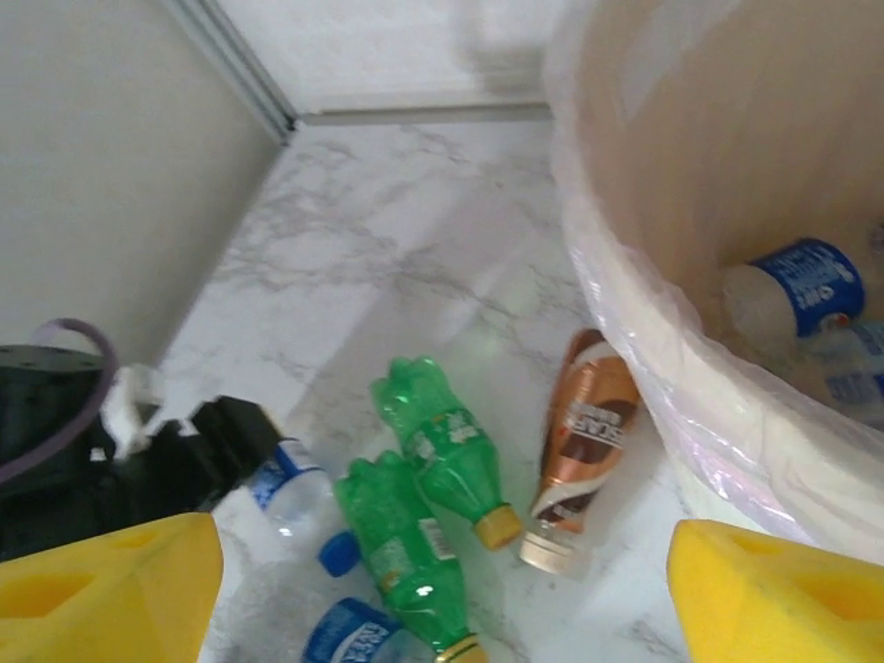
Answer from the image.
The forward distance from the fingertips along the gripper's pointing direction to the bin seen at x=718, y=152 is 212 millimetres.
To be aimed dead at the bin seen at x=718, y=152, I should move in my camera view up.
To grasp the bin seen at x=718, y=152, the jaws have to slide right.
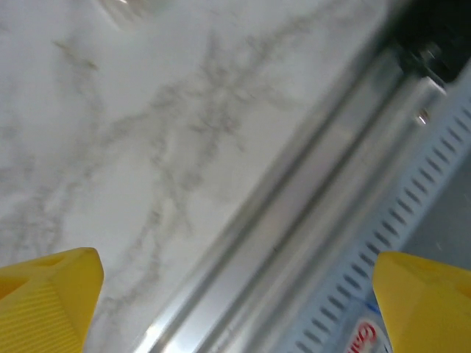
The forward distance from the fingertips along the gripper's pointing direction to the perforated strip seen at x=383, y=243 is 112 millimetres.
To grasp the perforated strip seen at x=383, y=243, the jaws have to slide right.
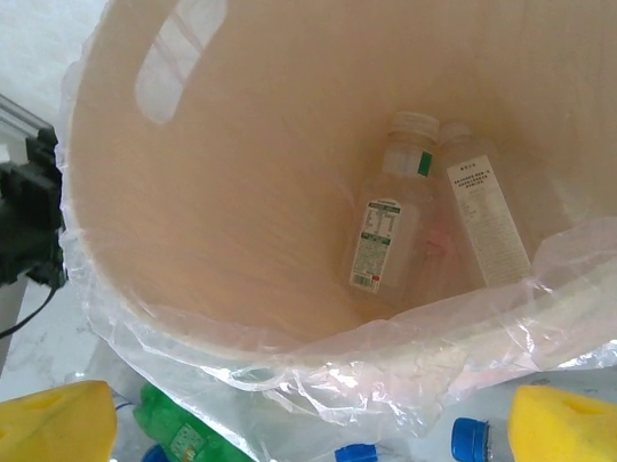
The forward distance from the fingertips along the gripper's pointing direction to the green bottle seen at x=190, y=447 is 204 millimetres.
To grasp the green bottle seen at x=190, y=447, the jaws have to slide left.
